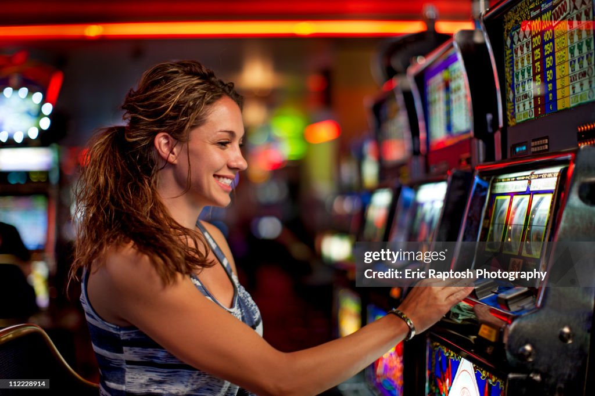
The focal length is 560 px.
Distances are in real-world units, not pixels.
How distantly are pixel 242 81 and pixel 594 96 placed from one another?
7.18 m

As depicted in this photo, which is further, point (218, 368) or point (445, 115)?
point (445, 115)

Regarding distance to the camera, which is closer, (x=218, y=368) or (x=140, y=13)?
(x=218, y=368)

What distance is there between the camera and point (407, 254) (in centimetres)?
248

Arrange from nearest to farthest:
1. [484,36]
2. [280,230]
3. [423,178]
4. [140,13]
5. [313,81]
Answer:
[484,36]
[423,178]
[140,13]
[313,81]
[280,230]

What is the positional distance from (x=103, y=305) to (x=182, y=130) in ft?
1.59

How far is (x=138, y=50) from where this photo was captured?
5.57 meters

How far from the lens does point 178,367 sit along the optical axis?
1389 millimetres

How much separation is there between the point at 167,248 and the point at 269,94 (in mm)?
8620

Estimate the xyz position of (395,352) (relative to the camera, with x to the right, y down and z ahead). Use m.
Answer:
(0.40, 0.63, 2.28)

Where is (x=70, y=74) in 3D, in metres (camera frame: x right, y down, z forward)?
(-2.76, -1.51, 6.82)

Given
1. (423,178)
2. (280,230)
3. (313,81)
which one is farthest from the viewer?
(280,230)

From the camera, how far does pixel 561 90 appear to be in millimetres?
1596

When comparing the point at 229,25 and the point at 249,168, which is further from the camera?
the point at 249,168

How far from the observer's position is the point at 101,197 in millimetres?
1442

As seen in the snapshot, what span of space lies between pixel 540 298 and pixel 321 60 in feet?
18.6

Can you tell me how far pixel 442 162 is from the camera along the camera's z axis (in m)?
2.64

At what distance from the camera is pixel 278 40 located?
552 cm

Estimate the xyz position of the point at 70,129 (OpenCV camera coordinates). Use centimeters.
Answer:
(-181, -54, 445)

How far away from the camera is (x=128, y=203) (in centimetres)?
142

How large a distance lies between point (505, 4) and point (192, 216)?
1.18 metres

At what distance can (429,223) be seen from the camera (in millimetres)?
2490

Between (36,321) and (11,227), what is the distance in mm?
730
